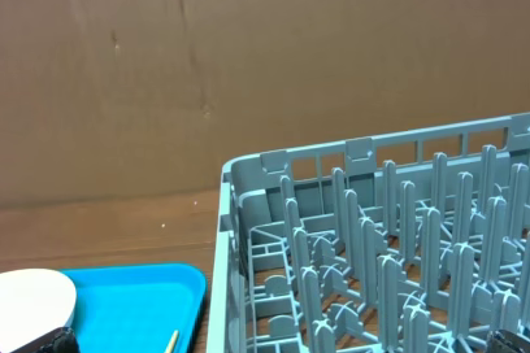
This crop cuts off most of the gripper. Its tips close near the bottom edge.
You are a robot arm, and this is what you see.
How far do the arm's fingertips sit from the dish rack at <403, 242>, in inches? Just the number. 13.5
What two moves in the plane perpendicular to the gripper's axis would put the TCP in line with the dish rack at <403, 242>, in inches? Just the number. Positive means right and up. (4.7, -5.5)
